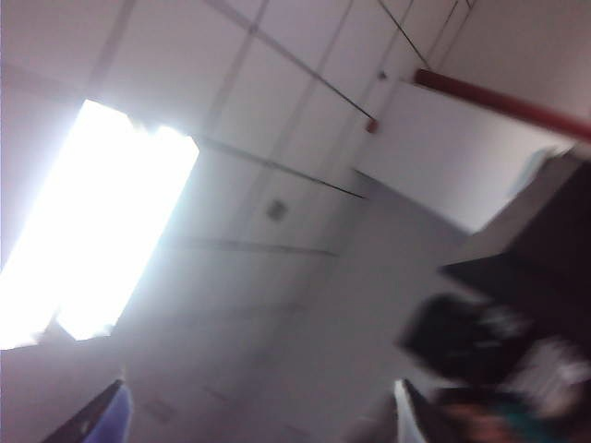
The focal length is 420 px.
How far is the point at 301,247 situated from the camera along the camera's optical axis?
324.7 centimetres

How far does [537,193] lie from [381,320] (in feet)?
8.84

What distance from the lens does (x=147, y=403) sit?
9.657 feet

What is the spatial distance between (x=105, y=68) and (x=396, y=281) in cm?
263.6

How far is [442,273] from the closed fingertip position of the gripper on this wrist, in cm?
71.0

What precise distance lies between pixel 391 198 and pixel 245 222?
1.46 m

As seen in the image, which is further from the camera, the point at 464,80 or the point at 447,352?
the point at 464,80

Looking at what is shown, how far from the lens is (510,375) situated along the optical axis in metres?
2.69

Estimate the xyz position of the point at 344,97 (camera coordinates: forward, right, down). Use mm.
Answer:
(2687, 281, -785)

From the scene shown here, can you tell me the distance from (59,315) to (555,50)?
3.51 m

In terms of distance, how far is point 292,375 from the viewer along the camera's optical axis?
374.6 centimetres

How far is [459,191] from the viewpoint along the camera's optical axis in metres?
2.97

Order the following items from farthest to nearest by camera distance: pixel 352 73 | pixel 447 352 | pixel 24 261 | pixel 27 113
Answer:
pixel 447 352
pixel 352 73
pixel 24 261
pixel 27 113

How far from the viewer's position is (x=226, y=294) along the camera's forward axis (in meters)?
2.89

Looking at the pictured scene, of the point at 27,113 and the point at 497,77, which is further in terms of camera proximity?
the point at 497,77

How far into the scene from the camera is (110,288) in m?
2.09

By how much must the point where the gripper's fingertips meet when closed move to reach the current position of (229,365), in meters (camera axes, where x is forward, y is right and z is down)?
(3.367, -0.578, 1.162)

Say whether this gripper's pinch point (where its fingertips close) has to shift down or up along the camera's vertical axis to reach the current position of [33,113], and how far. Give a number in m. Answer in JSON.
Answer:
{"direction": "up", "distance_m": 0.407}

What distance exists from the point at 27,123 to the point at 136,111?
1.300ft

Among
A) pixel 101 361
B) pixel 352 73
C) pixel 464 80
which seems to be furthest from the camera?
pixel 464 80

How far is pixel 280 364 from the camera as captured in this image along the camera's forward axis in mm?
3824

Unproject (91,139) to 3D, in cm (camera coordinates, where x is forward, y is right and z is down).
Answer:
(164.7, -81.5, -31.4)

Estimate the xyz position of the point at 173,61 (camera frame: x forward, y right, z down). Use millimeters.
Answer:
(1736, -525, -654)

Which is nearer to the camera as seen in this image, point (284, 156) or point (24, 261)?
point (24, 261)

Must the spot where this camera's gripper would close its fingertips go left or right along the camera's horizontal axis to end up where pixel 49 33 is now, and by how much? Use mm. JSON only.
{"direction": "left", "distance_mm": 813}

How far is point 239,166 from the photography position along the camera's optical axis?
7.608 ft

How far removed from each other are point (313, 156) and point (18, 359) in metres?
1.93
